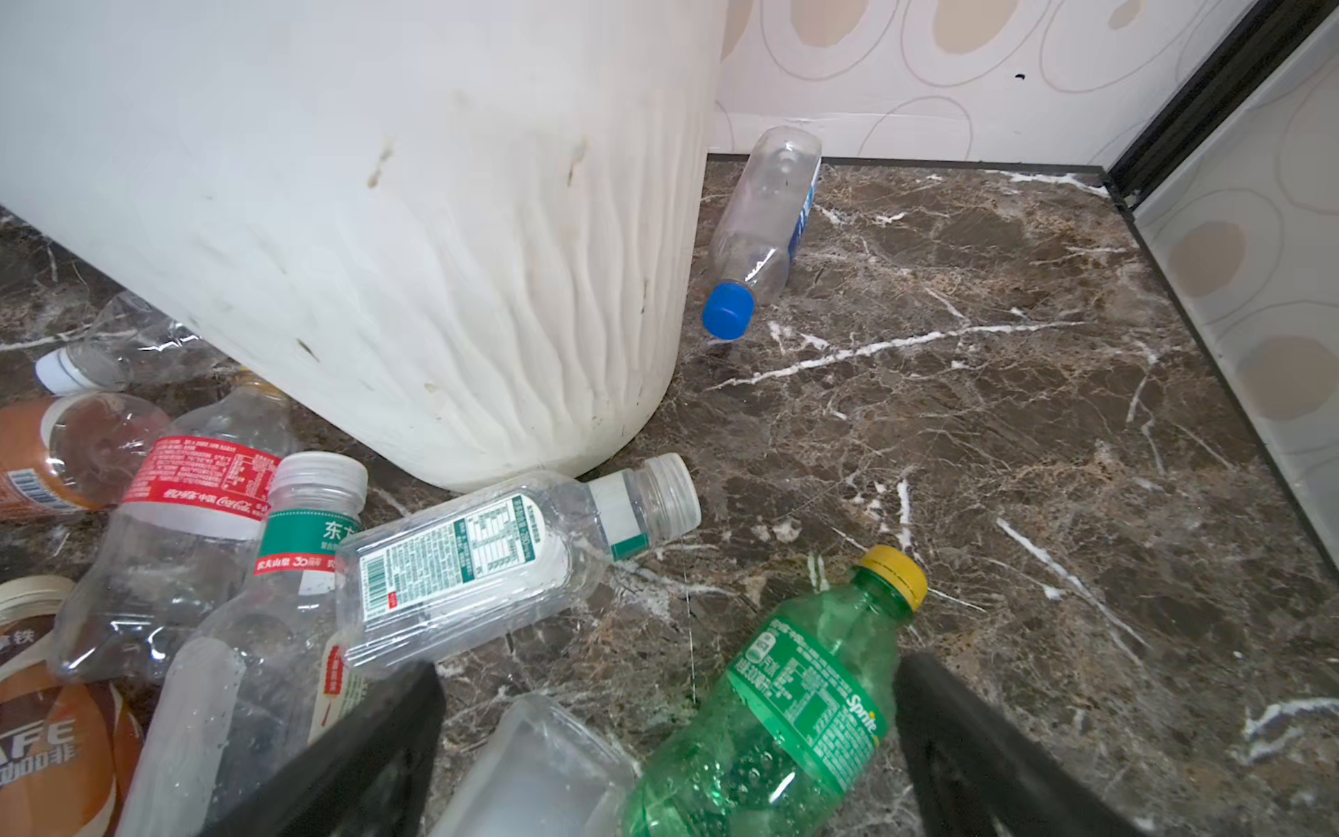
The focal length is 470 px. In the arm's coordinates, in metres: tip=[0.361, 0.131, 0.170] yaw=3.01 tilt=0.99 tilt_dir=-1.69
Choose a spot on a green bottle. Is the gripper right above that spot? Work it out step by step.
Green bottle: pixel (789, 695)
Where the gripper would land: (670, 695)
Offset right in the image ≈ 0.047 m
Offset up in the image ≈ -0.001 m
Image right, in the arm's axes = (cos(yaw), sin(yaw)) = (cos(3.01), sin(3.01)) = (-0.991, 0.131)
Image up, in the arm's axes = (-sin(yaw), cos(yaw)) = (-0.131, -0.991)
Move = offset right * image right + offset up * image up = 0.047 * (-0.991, 0.131) + (-0.001) * (-0.131, -0.991) = (-0.046, 0.007) m
Target = tip + move = (0.361, 0.131) + (-0.046, 0.007) = (0.315, 0.138) m
Distance to move = sqrt((-0.046)^2 + 0.007^2) = 0.047 m
Lined up (within 0.02 m)? 0.047 >= 0.02, so no
